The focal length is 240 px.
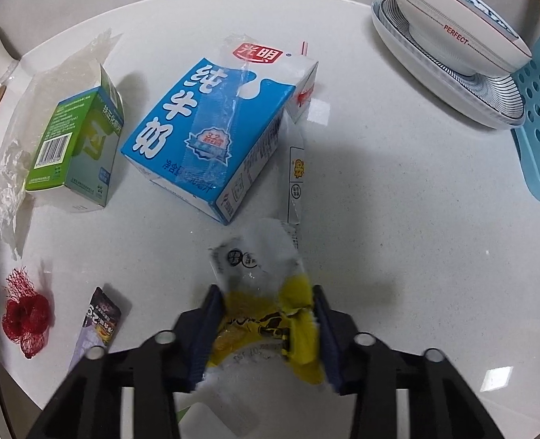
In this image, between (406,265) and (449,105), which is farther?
(449,105)

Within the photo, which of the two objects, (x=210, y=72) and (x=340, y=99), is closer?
(x=210, y=72)

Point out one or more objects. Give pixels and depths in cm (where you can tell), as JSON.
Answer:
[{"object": "purple sachet", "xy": [99, 323], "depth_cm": 11.8}, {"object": "green medicine box", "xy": [76, 148], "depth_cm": 10.5}, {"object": "red mesh net", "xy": [24, 319]}, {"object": "blue milk carton", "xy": [206, 133], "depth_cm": 10.8}]

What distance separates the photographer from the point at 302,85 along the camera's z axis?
122mm

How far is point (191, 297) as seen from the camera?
13.0 centimetres

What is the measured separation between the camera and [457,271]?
0.130 metres

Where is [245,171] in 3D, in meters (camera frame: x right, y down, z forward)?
(-0.012, -0.023, 0.115)

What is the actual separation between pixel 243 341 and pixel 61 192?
13.6 cm

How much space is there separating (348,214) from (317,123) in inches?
2.61

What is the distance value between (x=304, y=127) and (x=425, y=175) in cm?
9.3

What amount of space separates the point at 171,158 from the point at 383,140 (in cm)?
13.6

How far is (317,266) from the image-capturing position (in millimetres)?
133

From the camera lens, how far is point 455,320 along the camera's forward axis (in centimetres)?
12.2

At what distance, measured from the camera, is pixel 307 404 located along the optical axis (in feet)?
0.372

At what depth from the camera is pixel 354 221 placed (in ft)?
0.457

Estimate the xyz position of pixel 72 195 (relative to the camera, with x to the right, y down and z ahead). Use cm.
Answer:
(-12.0, -1.7, 11.3)

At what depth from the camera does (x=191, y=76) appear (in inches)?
4.69

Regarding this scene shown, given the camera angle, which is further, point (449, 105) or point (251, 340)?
point (449, 105)
